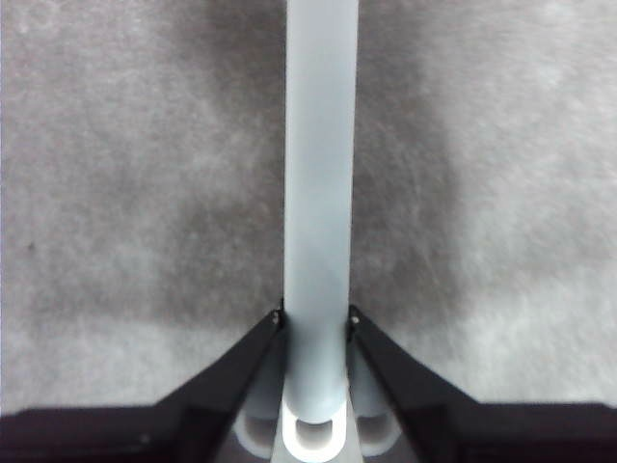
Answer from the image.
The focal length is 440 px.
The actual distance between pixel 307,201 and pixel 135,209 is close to 6.4 cm.
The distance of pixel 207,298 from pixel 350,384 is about 5.3 cm.
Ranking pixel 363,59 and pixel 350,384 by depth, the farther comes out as pixel 363,59.
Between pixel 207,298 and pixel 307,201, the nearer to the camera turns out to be pixel 307,201.
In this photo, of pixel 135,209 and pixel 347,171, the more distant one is pixel 135,209.
